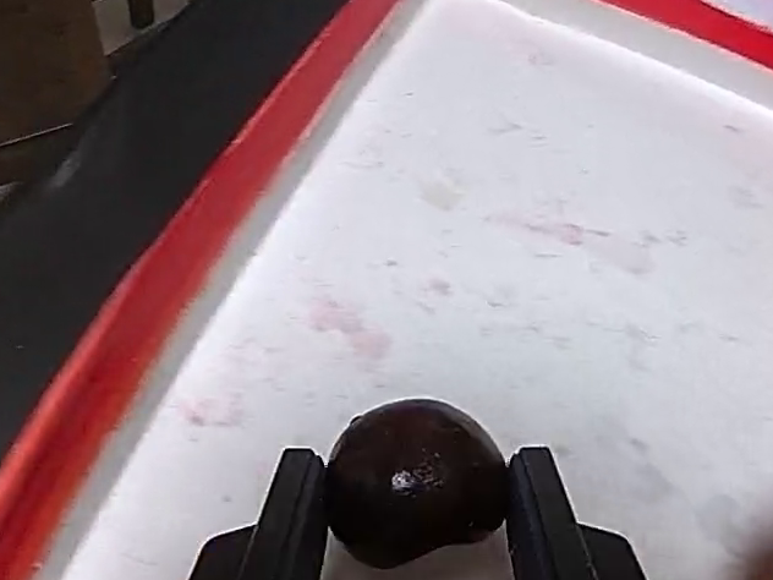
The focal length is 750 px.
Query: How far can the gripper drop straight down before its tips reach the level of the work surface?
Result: 34 millimetres
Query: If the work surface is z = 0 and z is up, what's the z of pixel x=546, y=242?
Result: 0 millimetres
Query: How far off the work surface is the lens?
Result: 160 millimetres
